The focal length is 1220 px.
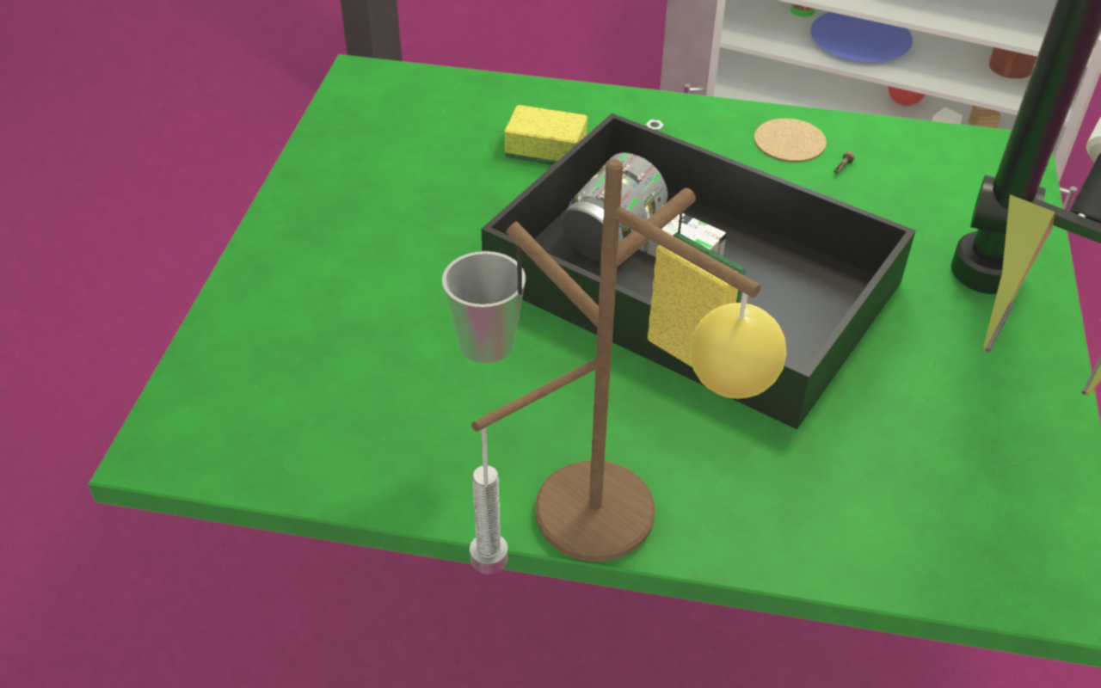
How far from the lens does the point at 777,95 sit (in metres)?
2.65

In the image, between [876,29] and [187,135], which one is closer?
[876,29]

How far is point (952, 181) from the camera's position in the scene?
1.48 metres

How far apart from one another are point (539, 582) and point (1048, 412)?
0.93m

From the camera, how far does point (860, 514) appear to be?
1.12m

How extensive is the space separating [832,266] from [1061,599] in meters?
0.45

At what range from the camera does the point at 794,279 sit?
134.2 cm

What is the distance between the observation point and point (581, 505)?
1.11 metres

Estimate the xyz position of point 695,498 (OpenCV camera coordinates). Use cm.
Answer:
(13.4, 14.3, 113.0)

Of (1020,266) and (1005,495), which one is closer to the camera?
(1020,266)

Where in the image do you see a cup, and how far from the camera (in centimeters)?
[483, 322], 101.1 centimeters

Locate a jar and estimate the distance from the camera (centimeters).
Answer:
(635, 199), 132.5 centimeters

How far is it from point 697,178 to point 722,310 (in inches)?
23.67

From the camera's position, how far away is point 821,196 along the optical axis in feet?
4.37

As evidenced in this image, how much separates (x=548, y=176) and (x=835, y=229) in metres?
0.32

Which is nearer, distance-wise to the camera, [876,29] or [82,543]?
[82,543]

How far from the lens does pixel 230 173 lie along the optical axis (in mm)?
2672

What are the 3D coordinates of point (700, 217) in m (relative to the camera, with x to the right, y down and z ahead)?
(0.174, -0.147, 1.418)

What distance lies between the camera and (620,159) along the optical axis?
1.35 m
